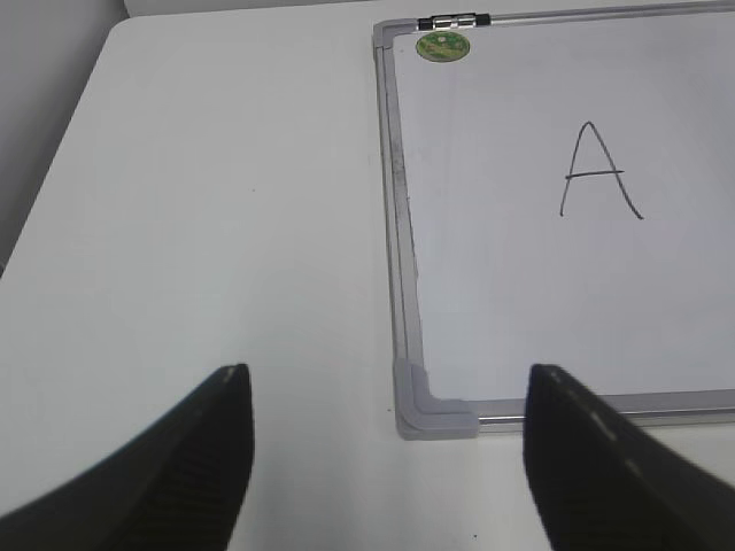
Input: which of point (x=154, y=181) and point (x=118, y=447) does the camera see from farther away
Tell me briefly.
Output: Point (x=154, y=181).
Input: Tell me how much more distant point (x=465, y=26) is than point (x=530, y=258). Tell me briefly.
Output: Around 18.9cm deeper.
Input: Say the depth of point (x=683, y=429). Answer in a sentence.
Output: The depth is 33.1cm.
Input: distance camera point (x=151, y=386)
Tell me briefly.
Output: Approximately 37.0cm.
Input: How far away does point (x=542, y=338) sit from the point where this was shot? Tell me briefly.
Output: 37.1cm or so.
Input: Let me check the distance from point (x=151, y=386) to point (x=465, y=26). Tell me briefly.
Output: roughly 46.8cm
